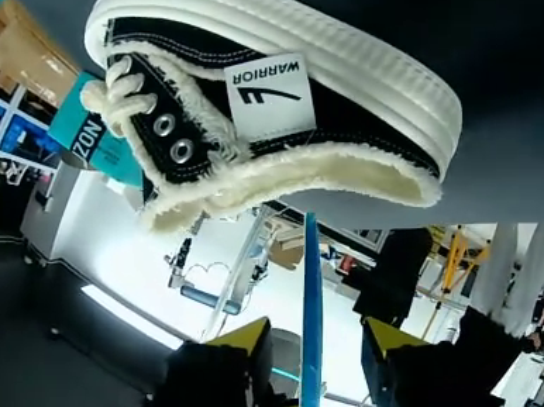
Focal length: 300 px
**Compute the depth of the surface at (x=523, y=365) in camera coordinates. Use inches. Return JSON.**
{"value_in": 105.3}

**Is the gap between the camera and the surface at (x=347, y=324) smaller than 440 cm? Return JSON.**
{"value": true}

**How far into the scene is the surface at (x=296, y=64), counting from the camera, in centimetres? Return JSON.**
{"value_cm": 11.2}

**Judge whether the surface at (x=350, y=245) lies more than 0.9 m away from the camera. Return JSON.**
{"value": true}

